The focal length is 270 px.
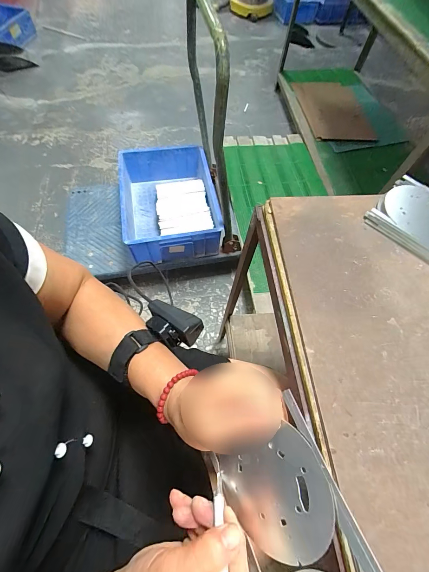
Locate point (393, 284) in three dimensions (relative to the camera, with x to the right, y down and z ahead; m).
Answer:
(0.234, -0.002, 0.351)

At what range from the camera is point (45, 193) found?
1.485m

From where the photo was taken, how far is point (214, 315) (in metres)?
1.149

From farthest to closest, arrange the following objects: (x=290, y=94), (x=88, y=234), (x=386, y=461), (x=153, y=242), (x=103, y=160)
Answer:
(x=290, y=94) > (x=103, y=160) > (x=88, y=234) > (x=153, y=242) > (x=386, y=461)

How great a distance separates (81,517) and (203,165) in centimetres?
114.8

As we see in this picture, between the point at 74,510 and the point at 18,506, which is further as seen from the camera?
the point at 74,510

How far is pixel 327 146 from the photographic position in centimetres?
152.6

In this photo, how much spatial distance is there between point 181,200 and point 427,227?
2.952ft

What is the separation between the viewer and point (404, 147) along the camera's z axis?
1.470 meters

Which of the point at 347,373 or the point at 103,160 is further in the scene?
the point at 103,160

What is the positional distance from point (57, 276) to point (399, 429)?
1.277 feet

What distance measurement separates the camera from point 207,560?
0.590 feet

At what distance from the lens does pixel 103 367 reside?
0.321 m

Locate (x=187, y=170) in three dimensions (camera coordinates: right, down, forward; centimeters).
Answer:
(-12.2, -52.8, 123.1)

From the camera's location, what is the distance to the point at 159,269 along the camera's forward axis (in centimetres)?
112.5

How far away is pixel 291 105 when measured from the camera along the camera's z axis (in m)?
2.006

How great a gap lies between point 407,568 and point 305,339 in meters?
0.207

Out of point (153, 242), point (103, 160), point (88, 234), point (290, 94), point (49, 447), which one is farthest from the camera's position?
point (290, 94)

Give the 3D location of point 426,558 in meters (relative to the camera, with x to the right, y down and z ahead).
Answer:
(0.184, 0.237, 0.233)

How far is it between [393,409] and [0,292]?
37.8 centimetres

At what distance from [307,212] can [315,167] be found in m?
1.288

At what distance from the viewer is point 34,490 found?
0.212m

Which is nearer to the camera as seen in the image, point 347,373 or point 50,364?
point 50,364
